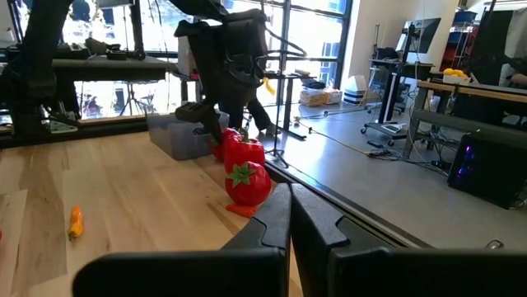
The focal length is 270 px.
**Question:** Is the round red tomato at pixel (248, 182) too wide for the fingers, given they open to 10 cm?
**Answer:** No.

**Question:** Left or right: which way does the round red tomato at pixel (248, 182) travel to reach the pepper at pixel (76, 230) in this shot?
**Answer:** Left.

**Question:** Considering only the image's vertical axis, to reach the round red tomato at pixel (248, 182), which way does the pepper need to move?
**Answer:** Up.

